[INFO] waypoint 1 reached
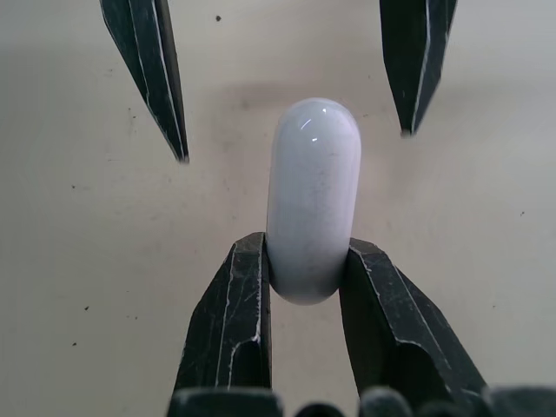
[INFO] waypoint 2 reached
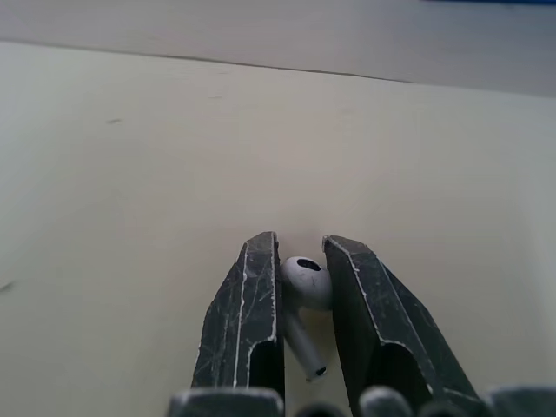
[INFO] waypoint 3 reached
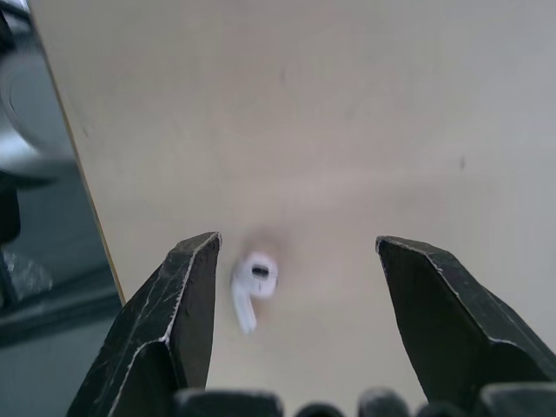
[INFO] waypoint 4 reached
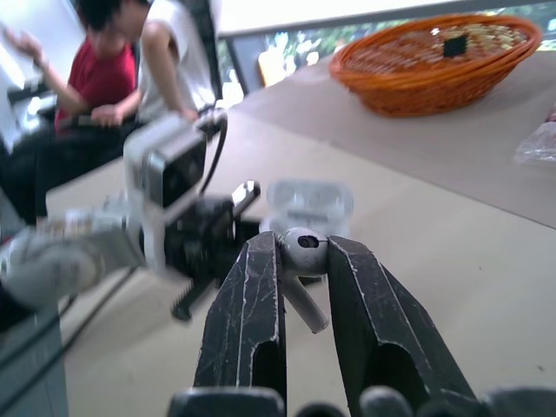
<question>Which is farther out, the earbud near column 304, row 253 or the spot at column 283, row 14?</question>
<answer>The spot at column 283, row 14, I'd say.</answer>
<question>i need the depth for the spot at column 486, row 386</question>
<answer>Looks like 0.201 meters.</answer>
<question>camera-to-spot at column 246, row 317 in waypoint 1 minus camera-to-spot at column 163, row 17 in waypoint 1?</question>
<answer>About -0.032 meters.</answer>
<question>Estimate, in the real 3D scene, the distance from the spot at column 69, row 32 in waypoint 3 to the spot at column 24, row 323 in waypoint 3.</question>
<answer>Around 0.881 meters, point to point.</answer>
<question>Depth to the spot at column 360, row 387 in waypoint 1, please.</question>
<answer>The depth is 0.070 meters.</answer>
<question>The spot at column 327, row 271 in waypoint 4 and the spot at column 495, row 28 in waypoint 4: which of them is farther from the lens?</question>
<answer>The spot at column 495, row 28 in waypoint 4 sits farther back.</answer>
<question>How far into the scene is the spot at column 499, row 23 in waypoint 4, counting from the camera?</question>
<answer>Roughly 0.472 meters from the viewpoint.</answer>
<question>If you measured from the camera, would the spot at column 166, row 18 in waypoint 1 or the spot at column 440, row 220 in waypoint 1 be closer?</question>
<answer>That would be the spot at column 166, row 18 in waypoint 1.</answer>
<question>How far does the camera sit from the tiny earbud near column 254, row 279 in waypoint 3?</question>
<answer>Around 0.121 meters.</answer>
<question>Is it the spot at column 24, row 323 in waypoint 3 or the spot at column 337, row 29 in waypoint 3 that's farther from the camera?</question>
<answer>The farther one is the spot at column 24, row 323 in waypoint 3.</answer>
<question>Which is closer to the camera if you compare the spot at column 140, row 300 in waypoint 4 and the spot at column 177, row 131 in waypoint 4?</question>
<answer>Going with the spot at column 177, row 131 in waypoint 4.</answer>
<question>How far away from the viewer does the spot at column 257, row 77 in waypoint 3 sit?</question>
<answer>It's about 0.115 meters away.</answer>
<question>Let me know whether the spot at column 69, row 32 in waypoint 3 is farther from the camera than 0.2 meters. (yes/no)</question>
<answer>no</answer>
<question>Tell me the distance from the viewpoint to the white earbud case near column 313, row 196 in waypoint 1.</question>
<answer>Close to 0.076 meters.</answer>
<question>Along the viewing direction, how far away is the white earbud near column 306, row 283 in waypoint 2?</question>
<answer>Maybe 0.084 meters.</answer>
